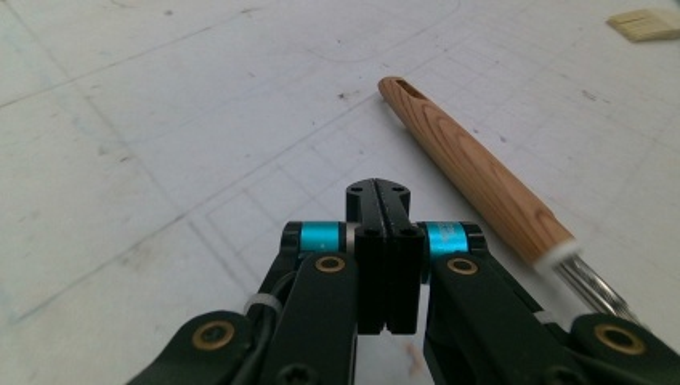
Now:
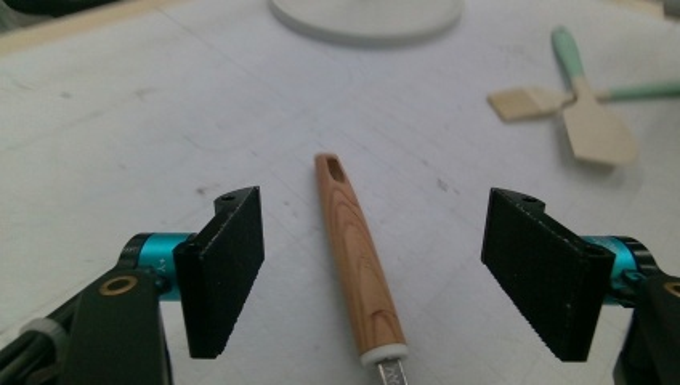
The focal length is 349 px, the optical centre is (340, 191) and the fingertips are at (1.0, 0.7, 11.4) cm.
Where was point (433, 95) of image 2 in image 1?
[550, 18]
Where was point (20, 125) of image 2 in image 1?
[132, 38]
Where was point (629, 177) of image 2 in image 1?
out of view
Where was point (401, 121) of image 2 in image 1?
[525, 40]
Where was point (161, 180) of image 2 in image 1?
[296, 86]
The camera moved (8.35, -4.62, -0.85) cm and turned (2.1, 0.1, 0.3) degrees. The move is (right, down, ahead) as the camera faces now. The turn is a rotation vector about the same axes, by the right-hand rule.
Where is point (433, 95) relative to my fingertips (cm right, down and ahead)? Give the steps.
Match in image 1: (550, 18)
Lens distortion: small
With the camera's turn undone = (550, 18) rotated by (-2.1, -0.1, -0.3) degrees = (545, 33)
Shift in x = 545 - 433 = 112 px
Pixels from centre = 545 - 340 = 205 px
Depth = (focal length * move right - pixels from centre * move ahead) / shift = (349 * 8.35 - 205 * (-0.85)) / 112 = (2914.15 - (-174.25)) / 112 = 3088.4 / 112 = 27.6 cm
Right of the camera = (x - centre x) * depth / focal length = (433 - 340) * 27.6 / 349 = 7.4 cm
Down from the camera = (y - centre y) * depth / focal length = (95 - 191) * 27.6 / 349 = -7.6 cm
From the fingertips = (right, down, depth) - fingertips = (7.4, -7.6, 27.6) - (1.0, 0.7, 11.4) = (6.4, -8.3, 16.2) cm
Between the fingers? no
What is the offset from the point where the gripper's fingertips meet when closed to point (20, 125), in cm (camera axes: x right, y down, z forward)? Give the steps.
Match in image 1: (132, 38)
Lens distortion: small
With the camera's turn undone = (132, 38) rotated by (-2.1, -0.1, -0.3) degrees = (134, 54)
Shift in x = 134 - 20 = 114 px
Pixels from centre = 134 - 340 = -206 px
Depth = (focal length * move right - pixels from centre * move ahead) / shift = (349 * 8.35 - (-206) * (-0.85)) / 114 = (2914.15 - 175.1) / 114 = 2739.05 / 114 = 24.0 cm
Right of the camera ≈ -22.2 cm
Down from the camera ≈ -4.6 cm
From the fingertips = (right, down, depth) - fingertips = (-22.2, -4.6, 24.0) - (1.0, 0.7, 11.4) = (-23.2, -5.3, 12.6) cm
Between the fingers? no
